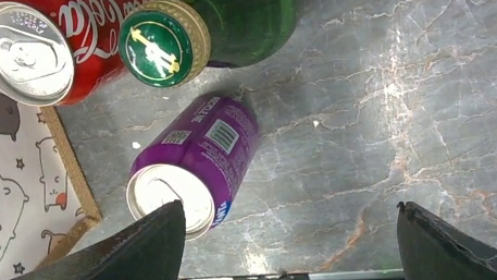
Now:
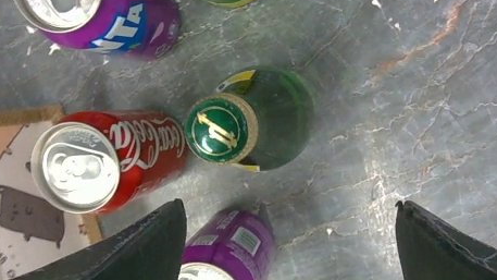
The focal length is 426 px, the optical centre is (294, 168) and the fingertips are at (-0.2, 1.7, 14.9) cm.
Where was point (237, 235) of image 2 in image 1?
[212, 131]
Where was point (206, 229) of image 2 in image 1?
[180, 121]
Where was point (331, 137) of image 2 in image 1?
[325, 21]
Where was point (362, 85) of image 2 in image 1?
out of view
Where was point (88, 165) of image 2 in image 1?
[38, 53]
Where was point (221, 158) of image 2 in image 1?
[161, 83]
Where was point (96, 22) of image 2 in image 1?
out of view
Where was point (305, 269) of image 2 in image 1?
[288, 159]
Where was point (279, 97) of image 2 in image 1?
out of view
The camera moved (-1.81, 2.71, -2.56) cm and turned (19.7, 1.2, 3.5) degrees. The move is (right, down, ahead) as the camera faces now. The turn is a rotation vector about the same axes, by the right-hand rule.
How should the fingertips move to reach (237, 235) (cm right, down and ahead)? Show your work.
Same point in image 1: (212, 131)
Lens distortion: small
Without the rotation = (212, 131) rotated by (-19.7, -1.2, -3.5) degrees = (202, 286)
Parallax in y = 286 − 235 = 51 px
Pixels from centre = 286 − 168 = 118 px
Depth = (focal length × move down − pixels from centre × move ahead) / parallax = (426 × 2.71 − 118 × (-2.56)) / 51 = (1154.46 − (-302.08)) / 51 = 1456.54 / 51 = 28.6 cm
Right of the camera = (x − centre x) × depth / focal length = (237 − 294) × 28.6 / 426 = -3.8 cm
Down from the camera = (y − centre y) × depth / focal length = (235 − 168) × 28.6 / 426 = 4.5 cm
Offset = (right, down, depth) − fingertips = (-3.8, 4.5, 28.6) − (-0.2, 1.7, 14.9) = (-3.6, 2.8, 13.7) cm
Between the fingers? no
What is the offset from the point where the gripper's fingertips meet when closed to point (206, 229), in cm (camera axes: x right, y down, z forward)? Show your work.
Same point in image 1: (180, 121)
Lens distortion: small
Without the rotation = (180, 121) rotated by (-19.7, -1.2, -3.5) degrees = (169, 277)
Parallax in y = 277 − 229 = 48 px
Pixels from centre = 277 − 168 = 109 px
Depth = (focal length × move down − pixels from centre × move ahead) / parallax = (426 × 2.71 − 109 × (-2.56)) / 48 = (1154.46 − (-279.04)) / 48 = 1433.5 / 48 = 29.9 cm
Right of the camera = (x − centre x) × depth / focal length = (206 − 294) × 29.9 / 426 = -6.2 cm
Down from the camera = (y − centre y) × depth / focal length = (229 − 168) × 29.9 / 426 = 4.3 cm
Offset = (right, down, depth) − fingertips = (-6.2, 4.3, 29.9) − (-0.2, 1.7, 14.9) = (-6.0, 2.6, 15.0) cm
Between the fingers? no
